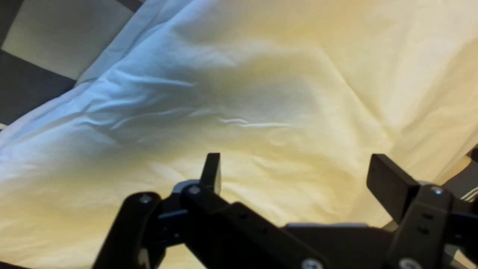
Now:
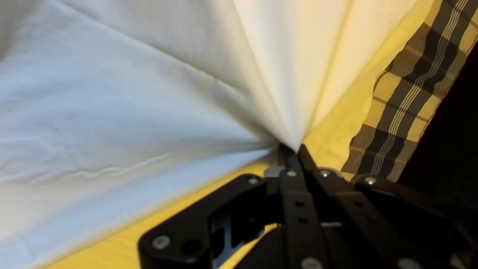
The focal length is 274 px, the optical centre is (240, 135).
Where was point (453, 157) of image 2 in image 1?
out of view
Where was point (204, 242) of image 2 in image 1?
on the gripper
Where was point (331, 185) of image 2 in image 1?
on the gripper
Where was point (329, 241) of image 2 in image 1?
on the gripper
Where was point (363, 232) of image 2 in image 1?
on the gripper
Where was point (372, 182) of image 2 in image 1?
on the gripper
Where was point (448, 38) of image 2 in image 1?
out of view
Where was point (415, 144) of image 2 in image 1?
out of view
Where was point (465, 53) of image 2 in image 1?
out of view
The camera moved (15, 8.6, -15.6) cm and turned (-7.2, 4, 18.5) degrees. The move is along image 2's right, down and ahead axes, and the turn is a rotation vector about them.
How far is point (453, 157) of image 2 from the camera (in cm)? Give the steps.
In image 1: out of view, so can't triangulate
Depth by eye ≈ 90.0 cm
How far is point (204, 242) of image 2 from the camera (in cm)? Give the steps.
In image 1: it moves with the camera, so can't triangulate
Depth by eye ≈ 8.7 cm
